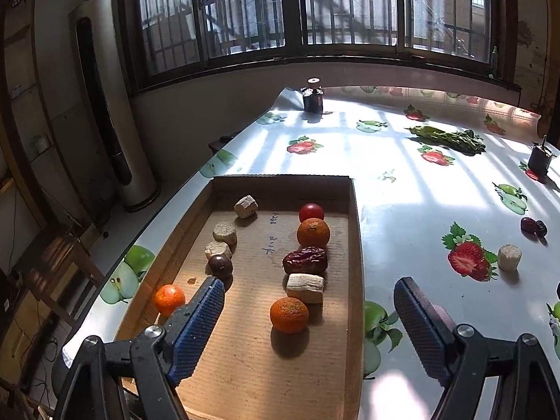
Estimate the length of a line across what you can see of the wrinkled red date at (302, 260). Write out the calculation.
Actual size ≈ 4.3 cm
Edge pixels: (282, 260), (327, 260)
Size in pixels = 327 - 282 = 45 px
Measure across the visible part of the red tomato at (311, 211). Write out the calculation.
Actual size ≈ 2.9 cm
Edge pixels: (299, 213), (323, 210)
Size in pixels = √((323 - 299)² + (213 - 210)²) = 24 px
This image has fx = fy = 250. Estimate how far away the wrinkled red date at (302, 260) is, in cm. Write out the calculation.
Distance from the camera = focal length · actual size / size in pixels = 250 · 4.3 / 45 = 23.9 cm
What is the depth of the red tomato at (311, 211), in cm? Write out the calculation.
Distance from the camera = focal length · actual size / size in pixels = 250 · 2.9 / 24 = 30.2 cm
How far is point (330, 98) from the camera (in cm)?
71.6
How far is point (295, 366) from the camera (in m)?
0.174
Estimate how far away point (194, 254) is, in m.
0.277
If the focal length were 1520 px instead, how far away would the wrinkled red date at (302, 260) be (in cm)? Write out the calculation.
Distance from the camera = focal length · actual size / size in pixels = 1520 · 4.3 / 45 = 145.2 cm
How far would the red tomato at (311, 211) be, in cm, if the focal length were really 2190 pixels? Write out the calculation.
Distance from the camera = focal length · actual size / size in pixels = 2190 · 2.9 / 24 = 264.6 cm
